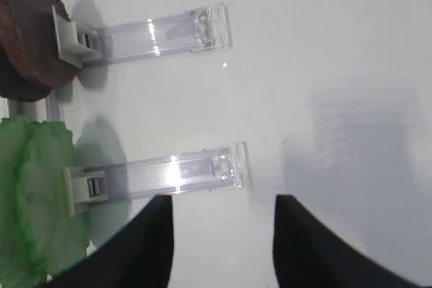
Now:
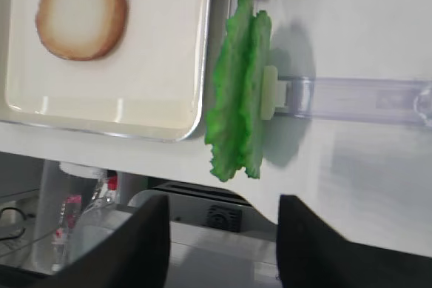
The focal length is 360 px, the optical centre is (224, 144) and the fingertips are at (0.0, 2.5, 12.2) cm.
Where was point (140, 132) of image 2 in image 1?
out of view
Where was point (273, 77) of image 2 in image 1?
[67, 177]
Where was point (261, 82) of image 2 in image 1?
[63, 183]
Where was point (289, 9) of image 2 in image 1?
[92, 107]
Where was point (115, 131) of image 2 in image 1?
out of view
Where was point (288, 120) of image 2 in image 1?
[111, 205]
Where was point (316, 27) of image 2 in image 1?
[118, 118]
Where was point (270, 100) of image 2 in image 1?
[70, 198]
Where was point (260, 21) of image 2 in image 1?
[37, 134]
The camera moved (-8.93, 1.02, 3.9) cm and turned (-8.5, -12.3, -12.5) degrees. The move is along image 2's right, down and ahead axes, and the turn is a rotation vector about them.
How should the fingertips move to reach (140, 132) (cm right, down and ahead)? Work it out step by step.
Same point in image 1: out of view, so can't triangulate
Depth ≈ 34.0 cm
Right of the camera = (x - centre x) * depth / focal length = (140 - 224) * 34.0 / 360 = -7.9 cm
Down from the camera = (y - centre y) * depth / focal length = (132 - 144) * 34.0 / 360 = -1.1 cm
Offset = (right, down, depth) - fingertips = (-7.9, -1.1, 34.0) - (0.0, 2.5, 12.2) = (-7.9, -3.6, 21.8) cm
Between the fingers? no
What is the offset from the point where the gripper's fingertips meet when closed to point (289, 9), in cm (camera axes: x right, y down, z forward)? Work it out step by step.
Same point in image 1: (92, 107)
Lens distortion: small
Corrected for the turn = (92, 107) rotated by (8.5, 12.3, 12.5) degrees = (188, 36)
Disparity in x = 188 - 289 = -101 px
Pixels from centre = 188 - 224 = -36 px
Depth = (focal length * move right - pixels from centre * move ahead) / disparity = (360 * (-8.93) - (-36) * 3.9) / (-101) = (-3214.8 - (-140.4)) / (-101) = -3074.4 / (-101) = 30.4 cm
Right of the camera ≈ 5.5 cm
Down from the camera ≈ -11.2 cm
Offset = (right, down, depth) - fingertips = (5.5, -11.2, 30.4) - (0.0, 2.5, 12.2) = (5.5, -13.7, 18.2) cm
Between the fingers? no
